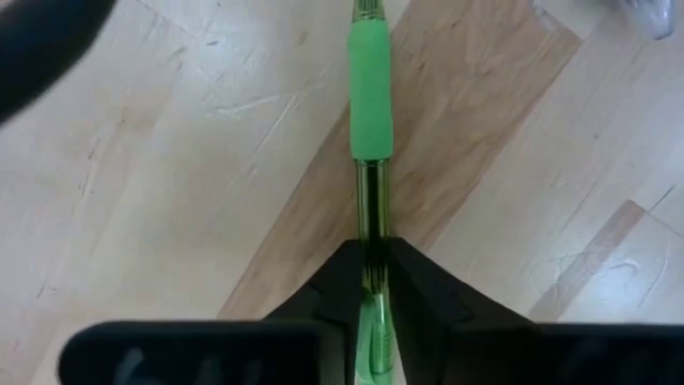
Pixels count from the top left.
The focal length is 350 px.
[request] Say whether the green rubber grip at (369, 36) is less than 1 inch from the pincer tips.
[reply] no
